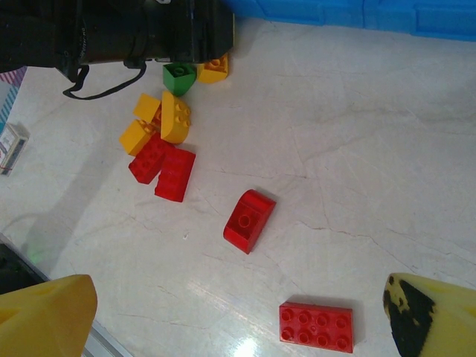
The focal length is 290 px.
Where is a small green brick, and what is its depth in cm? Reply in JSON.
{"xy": [179, 74], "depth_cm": 37.5}
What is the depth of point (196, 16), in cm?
29.4
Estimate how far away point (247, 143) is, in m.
0.341
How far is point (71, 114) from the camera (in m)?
0.502
